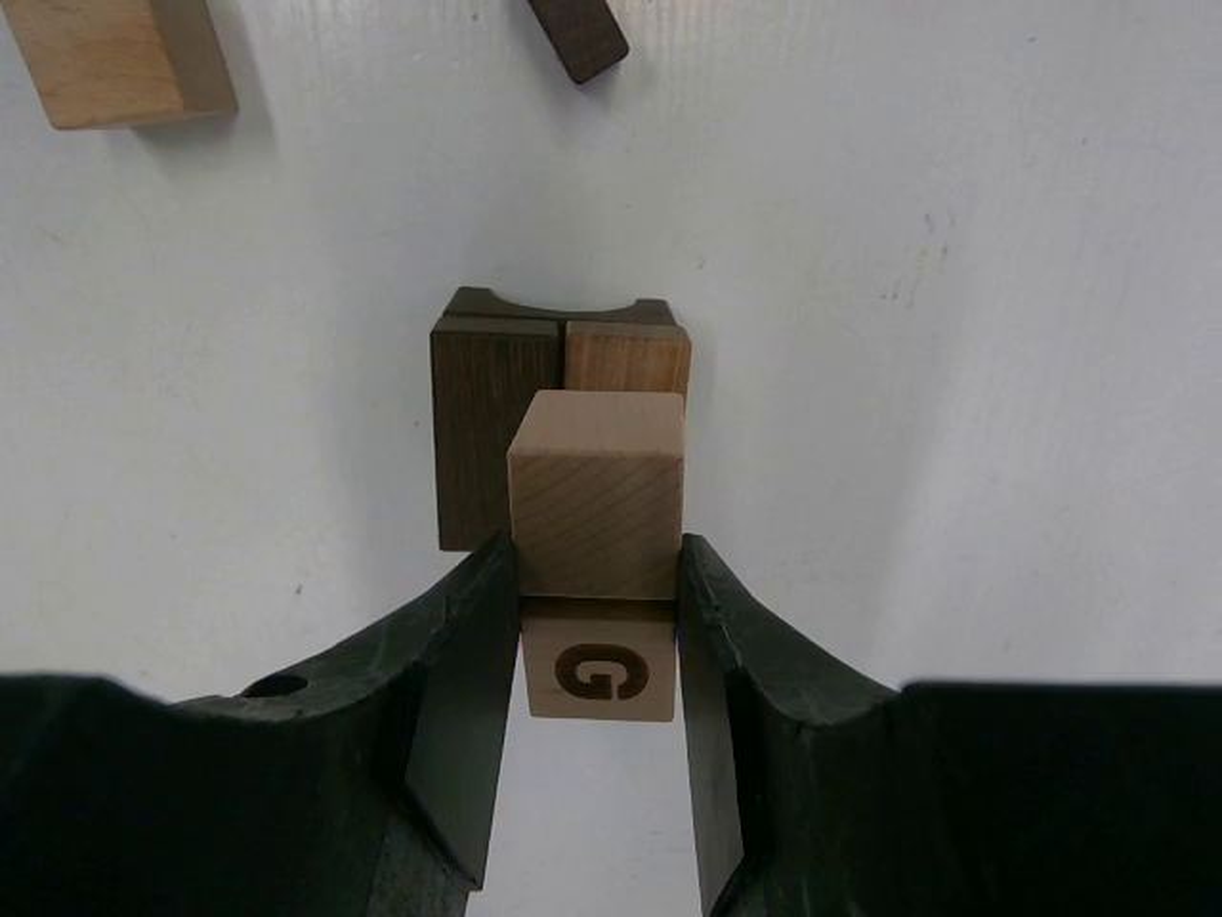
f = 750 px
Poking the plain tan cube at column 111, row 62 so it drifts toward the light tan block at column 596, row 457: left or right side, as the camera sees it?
left
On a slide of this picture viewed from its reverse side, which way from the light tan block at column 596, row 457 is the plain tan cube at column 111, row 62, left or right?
right
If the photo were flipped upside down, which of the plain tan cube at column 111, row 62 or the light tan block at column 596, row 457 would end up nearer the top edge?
the light tan block
